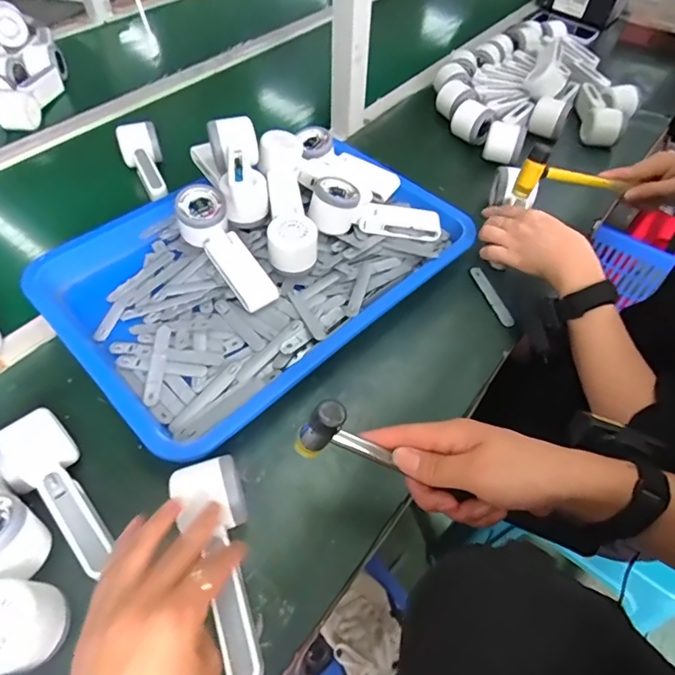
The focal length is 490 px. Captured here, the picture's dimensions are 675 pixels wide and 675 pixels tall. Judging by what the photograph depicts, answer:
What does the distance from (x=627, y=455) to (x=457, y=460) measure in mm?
139

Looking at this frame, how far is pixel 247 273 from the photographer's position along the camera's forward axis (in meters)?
0.563

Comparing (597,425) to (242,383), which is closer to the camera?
(597,425)

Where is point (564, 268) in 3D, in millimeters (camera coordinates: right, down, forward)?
(250, -76, 535)

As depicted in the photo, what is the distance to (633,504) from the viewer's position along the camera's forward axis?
351 millimetres

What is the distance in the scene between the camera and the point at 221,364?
52.1 centimetres

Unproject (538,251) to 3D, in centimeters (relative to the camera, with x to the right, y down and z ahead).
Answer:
(22.6, -9.6, 54.5)

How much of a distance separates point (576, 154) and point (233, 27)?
4.440 feet

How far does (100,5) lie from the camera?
1.133 metres

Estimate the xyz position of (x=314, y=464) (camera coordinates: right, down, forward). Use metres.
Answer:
(-0.022, 0.122, 0.465)

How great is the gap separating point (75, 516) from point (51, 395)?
6.58 inches

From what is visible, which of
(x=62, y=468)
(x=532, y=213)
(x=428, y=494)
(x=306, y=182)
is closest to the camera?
(x=428, y=494)

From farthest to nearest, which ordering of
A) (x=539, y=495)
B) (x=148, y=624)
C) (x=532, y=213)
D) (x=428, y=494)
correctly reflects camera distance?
1. (x=532, y=213)
2. (x=428, y=494)
3. (x=539, y=495)
4. (x=148, y=624)

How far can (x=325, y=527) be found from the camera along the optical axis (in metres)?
0.432

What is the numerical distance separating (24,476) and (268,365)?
23.5cm

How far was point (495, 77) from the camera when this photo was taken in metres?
0.904

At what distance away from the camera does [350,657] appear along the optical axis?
60.7 cm

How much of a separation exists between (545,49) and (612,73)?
29.1cm

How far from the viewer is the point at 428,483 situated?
0.356 m

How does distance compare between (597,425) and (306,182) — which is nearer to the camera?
(597,425)

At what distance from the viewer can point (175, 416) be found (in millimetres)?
487

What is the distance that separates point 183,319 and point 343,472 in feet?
0.823

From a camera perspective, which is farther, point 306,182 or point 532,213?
point 306,182
